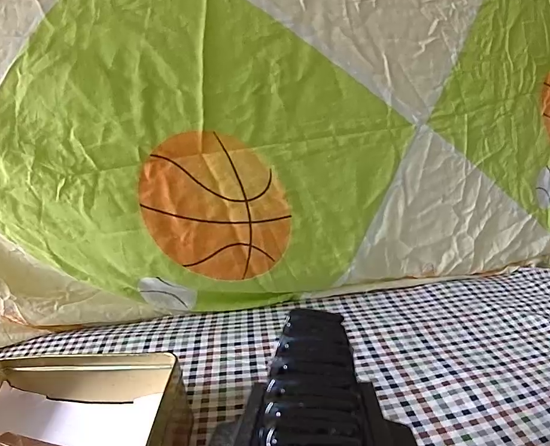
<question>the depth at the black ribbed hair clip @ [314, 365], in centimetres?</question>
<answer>10.2 centimetres.</answer>
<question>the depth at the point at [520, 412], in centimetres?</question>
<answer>19.6 centimetres.</answer>
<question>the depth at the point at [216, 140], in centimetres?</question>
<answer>35.8 centimetres.</answer>
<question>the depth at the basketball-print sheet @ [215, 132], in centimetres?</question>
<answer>35.6 centimetres.</answer>
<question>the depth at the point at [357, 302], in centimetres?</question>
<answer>41.7 centimetres.</answer>
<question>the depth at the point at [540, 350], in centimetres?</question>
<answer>27.3 centimetres.</answer>
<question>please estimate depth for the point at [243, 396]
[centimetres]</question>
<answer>26.2 centimetres.</answer>
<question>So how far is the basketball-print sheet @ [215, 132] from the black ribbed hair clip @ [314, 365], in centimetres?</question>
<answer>29.6 centimetres.</answer>
